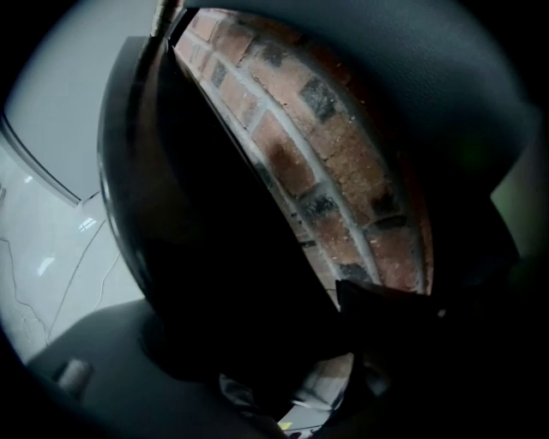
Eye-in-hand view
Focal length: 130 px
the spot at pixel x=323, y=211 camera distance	14.7 cm.
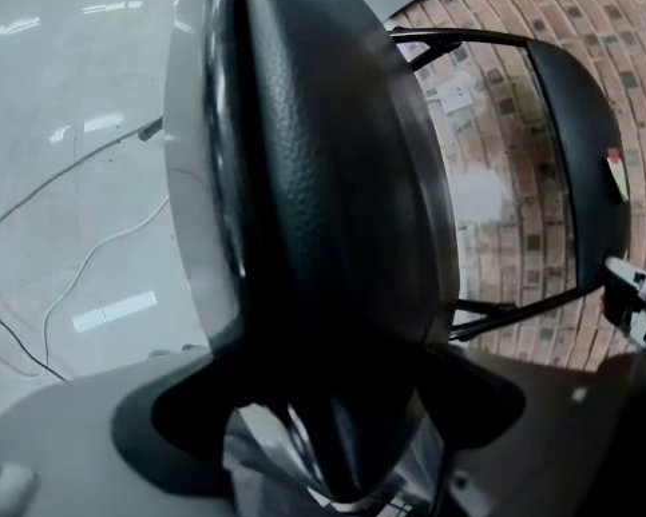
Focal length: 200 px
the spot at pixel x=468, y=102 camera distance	36.5 cm.
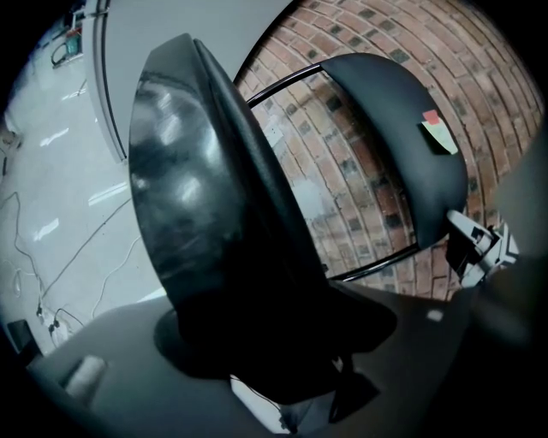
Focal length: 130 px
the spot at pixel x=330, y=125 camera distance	30.0 cm.
